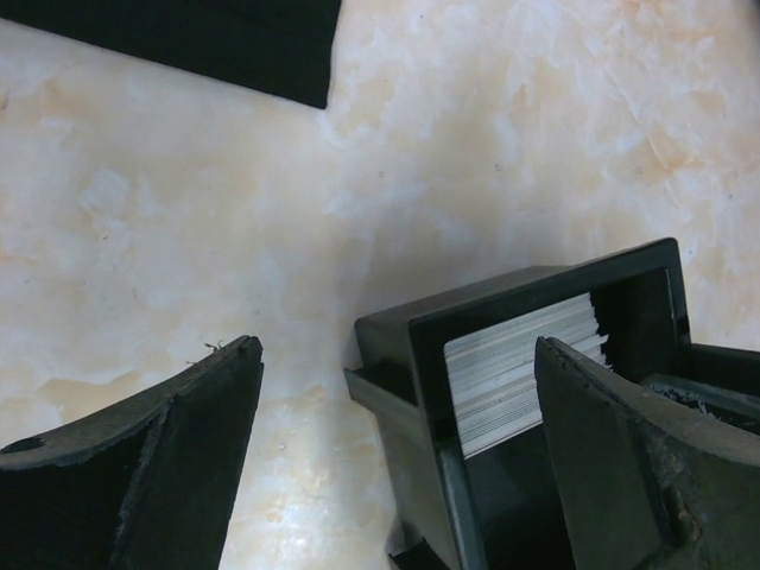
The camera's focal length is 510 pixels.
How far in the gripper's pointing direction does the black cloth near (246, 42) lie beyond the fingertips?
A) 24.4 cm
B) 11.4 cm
B
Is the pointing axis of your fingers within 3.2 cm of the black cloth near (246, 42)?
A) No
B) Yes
A
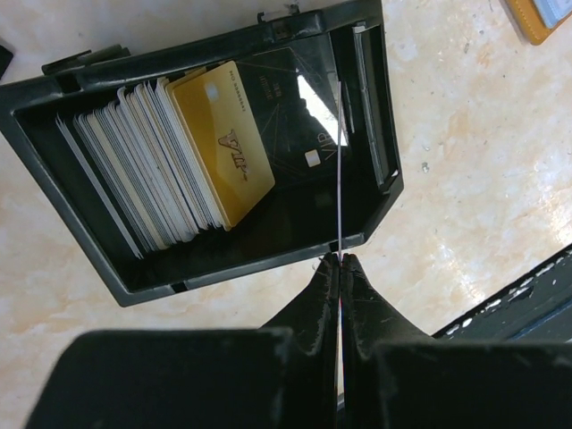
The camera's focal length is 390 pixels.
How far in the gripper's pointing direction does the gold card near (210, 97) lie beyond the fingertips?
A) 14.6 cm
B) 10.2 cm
B
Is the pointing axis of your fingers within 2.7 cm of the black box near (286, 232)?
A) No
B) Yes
A
